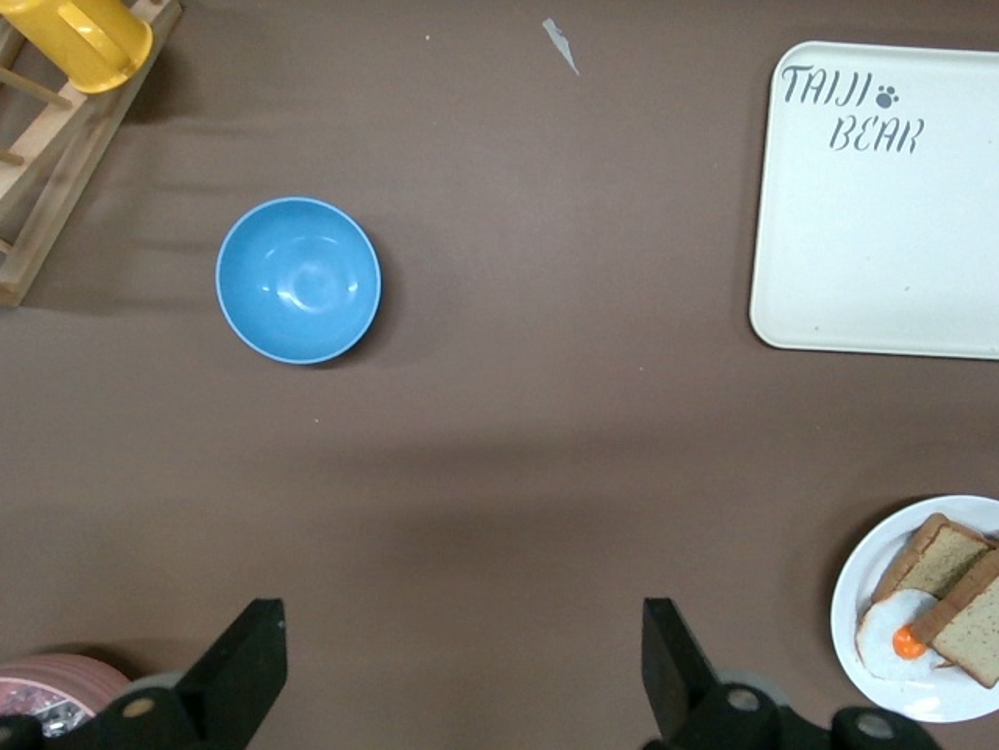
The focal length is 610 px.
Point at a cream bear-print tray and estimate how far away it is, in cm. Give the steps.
Position in the image: (879, 230)
Endpoints: (873, 351), (889, 47)
Size in pixels = √((889 − 873)² + (351 − 47)²) = 304 px
Physical size ≈ 26.7 cm
Depth = focal length × physical size ÷ size in pixels = 610 × 26.7 ÷ 304 = 53.6 cm
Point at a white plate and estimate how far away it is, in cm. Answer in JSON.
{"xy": [948, 696], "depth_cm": 56.2}
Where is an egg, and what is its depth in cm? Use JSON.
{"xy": [890, 649], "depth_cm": 55.7}
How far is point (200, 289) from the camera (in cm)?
54.3
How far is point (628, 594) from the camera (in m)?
0.58
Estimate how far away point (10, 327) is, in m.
0.54
